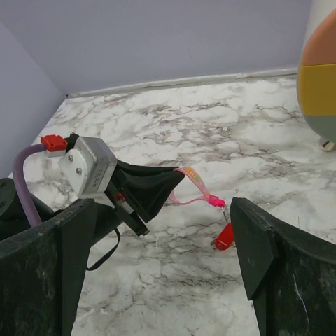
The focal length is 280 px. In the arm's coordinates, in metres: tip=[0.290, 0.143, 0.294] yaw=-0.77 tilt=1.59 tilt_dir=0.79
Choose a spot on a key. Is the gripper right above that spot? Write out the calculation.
Key: at (224, 237)
Where the gripper would land: (250, 317)
Offset right in the image ≈ -0.017 m
Offset up in the image ≈ 0.110 m
Image right, in the arm's axes = (cos(yaw), sin(yaw)) = (cos(-0.77), sin(-0.77)) = (0.718, -0.696)
Image up, in the arm's axes = (-sin(yaw), cos(yaw)) = (0.696, 0.718)
Move = offset right · image right + offset up · image up = -0.017 · (0.718, -0.696) + 0.110 · (0.696, 0.718) = (0.064, 0.091) m
New position = tip + move = (0.290, 0.143) + (0.064, 0.091) = (0.354, 0.234) m
Distance to move = √(0.064² + 0.091²) = 0.111 m
Lined up (within 0.02 m)? 0.111 ≥ 0.02, so no
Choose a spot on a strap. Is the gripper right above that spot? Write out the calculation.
Strap: at (197, 183)
Where the gripper would land: (250, 317)
Offset right in the image ≈ -0.028 m
Offset up in the image ≈ 0.152 m
Image right, in the arm's axes = (cos(yaw), sin(yaw)) = (cos(-0.77), sin(-0.77)) = (0.718, -0.696)
Image up, in the arm's axes = (-sin(yaw), cos(yaw)) = (0.696, 0.718)
Move = offset right · image right + offset up · image up = -0.028 · (0.718, -0.696) + 0.152 · (0.696, 0.718) = (0.086, 0.129) m
New position = tip + move = (0.290, 0.143) + (0.086, 0.129) = (0.376, 0.272) m
Distance to move = √(0.086² + 0.129²) = 0.155 m
Lined up (within 0.02 m)? 0.155 ≥ 0.02, so no
